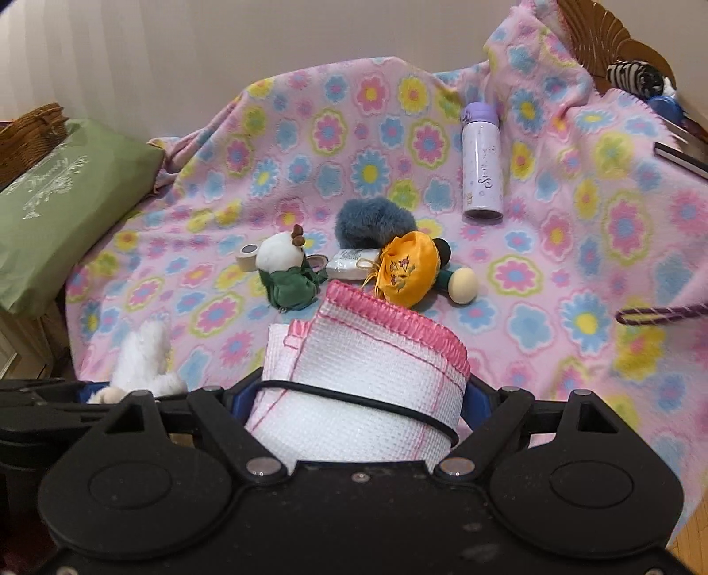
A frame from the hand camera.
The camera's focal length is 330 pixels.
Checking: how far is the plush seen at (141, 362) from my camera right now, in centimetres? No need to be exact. about 17 cm
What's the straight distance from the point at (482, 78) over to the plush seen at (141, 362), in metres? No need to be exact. about 0.61 m
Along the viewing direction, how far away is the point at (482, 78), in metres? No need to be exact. about 0.46 m
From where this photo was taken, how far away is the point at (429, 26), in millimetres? about 425 mm
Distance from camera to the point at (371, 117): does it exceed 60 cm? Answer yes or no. no
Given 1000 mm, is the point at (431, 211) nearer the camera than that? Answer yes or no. yes
